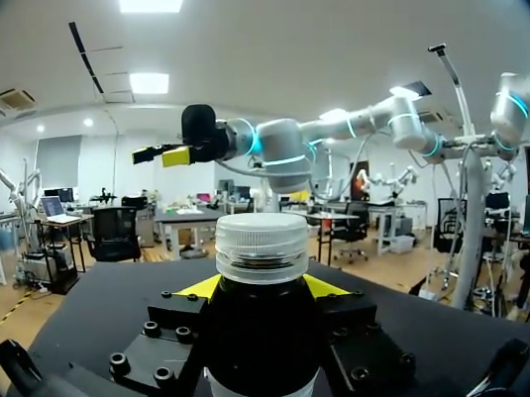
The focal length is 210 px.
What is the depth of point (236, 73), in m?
1.92
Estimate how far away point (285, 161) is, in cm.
46.0
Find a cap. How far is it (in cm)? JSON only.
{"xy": [261, 247], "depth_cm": 8.2}
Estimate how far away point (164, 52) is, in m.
1.39
